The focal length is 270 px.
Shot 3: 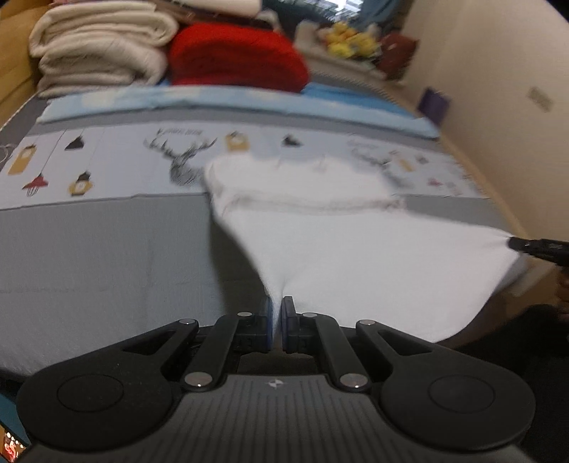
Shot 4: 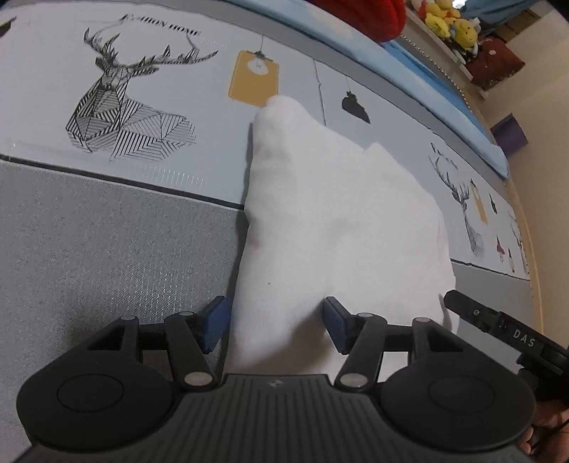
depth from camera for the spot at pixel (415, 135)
~44.8 cm
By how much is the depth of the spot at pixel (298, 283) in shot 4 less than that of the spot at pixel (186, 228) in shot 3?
28.3 cm
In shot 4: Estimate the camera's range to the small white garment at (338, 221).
~20.0 cm
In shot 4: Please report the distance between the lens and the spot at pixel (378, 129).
~37.4 cm
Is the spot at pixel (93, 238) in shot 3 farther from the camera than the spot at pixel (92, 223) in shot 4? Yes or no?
yes
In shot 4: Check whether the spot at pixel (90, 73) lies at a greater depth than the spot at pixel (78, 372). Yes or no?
yes
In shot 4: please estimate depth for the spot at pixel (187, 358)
~6.9 cm
